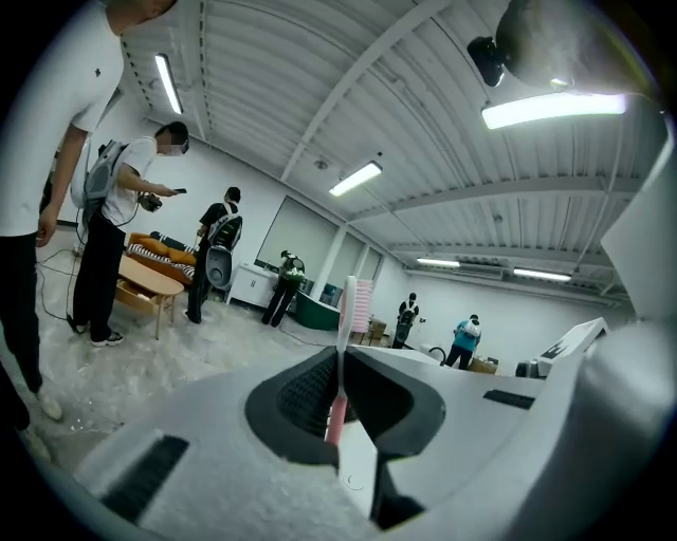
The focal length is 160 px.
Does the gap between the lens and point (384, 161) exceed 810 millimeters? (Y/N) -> Y
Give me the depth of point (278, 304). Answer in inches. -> 103.8
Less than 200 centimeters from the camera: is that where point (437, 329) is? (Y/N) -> N
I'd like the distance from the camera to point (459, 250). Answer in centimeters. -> 311.0
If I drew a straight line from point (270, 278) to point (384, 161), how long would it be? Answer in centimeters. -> 276.8
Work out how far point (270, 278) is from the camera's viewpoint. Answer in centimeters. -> 291.9
